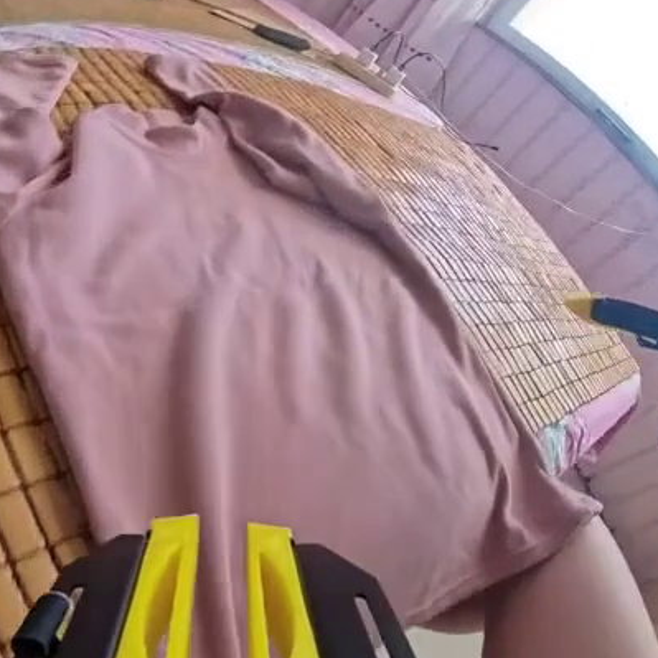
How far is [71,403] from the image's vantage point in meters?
0.270

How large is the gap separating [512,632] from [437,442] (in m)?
0.200

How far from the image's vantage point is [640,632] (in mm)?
322

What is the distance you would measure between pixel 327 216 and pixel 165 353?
13.20 inches

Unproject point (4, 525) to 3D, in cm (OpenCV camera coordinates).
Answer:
(-18.7, 10.0, 20.6)

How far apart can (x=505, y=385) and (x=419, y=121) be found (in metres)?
1.030

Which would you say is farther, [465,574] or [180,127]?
[180,127]

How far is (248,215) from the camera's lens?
527 millimetres

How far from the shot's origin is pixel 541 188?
6.220 ft

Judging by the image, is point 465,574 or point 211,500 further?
point 465,574

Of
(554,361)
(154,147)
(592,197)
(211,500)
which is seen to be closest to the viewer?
(211,500)

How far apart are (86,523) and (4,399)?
0.103 m

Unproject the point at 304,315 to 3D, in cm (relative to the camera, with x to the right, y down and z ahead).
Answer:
(-2.3, -1.3, 45.4)

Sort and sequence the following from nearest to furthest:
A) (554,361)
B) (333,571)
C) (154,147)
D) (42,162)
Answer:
1. (333,571)
2. (42,162)
3. (154,147)
4. (554,361)

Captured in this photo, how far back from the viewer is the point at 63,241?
0.348 meters

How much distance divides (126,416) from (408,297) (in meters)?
0.384

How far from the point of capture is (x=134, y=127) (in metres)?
0.525

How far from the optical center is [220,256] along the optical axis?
45.1cm

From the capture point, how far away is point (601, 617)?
1.123 feet

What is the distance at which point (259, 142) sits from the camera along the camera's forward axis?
63.6 centimetres

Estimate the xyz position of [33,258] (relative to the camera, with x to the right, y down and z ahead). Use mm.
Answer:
(-219, -71, 322)

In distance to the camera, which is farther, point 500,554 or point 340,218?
point 340,218

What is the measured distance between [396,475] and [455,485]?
3.10 inches
